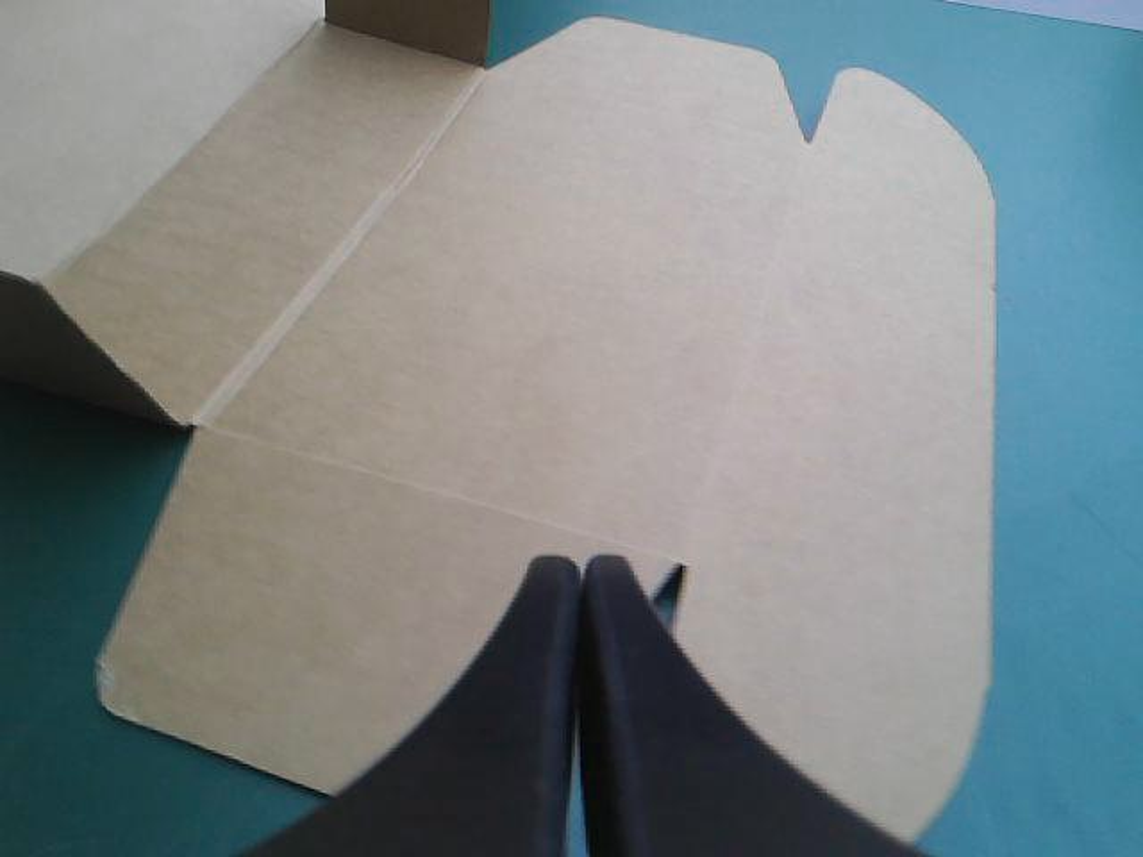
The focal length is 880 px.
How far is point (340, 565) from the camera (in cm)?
28.3
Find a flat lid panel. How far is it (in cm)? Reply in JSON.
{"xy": [592, 268], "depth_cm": 40.2}
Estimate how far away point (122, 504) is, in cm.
29.4
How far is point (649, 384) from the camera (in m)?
0.353
